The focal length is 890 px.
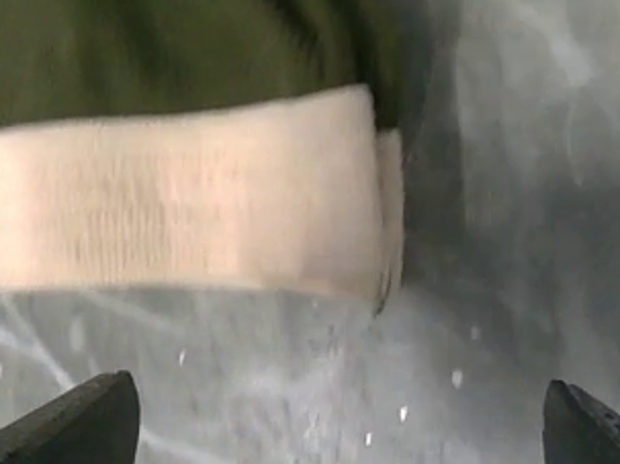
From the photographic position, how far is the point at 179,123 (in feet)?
0.63

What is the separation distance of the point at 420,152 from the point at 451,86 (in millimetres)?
15

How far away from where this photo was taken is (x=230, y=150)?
7.46 inches

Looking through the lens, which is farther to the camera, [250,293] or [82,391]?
[250,293]

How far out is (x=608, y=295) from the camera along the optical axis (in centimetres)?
17.6

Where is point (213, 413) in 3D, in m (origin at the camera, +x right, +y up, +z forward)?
(-0.023, -0.045, 0.216)

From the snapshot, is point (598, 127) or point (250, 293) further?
point (250, 293)

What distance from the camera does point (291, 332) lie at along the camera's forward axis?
205 mm

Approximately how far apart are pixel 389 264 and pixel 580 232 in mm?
40

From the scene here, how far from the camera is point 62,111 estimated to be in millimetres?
198

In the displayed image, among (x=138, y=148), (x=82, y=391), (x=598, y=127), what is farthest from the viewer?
(x=138, y=148)

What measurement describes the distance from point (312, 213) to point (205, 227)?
0.084 feet

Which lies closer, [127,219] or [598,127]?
[598,127]

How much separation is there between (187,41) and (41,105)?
3.6cm

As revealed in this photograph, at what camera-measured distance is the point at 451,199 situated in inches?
7.36

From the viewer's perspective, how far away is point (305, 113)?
7.11 inches

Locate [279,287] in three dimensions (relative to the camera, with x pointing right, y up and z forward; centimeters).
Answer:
(-0.6, -1.2, 19.0)

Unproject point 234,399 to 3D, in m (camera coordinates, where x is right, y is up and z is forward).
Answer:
(-0.018, -0.041, 0.213)

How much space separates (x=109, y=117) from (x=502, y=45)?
0.276 ft

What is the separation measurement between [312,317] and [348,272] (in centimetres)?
2.3

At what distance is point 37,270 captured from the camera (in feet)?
0.66

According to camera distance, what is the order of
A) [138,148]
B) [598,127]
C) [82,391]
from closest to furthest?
[82,391], [598,127], [138,148]

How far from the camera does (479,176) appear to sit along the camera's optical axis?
184 millimetres
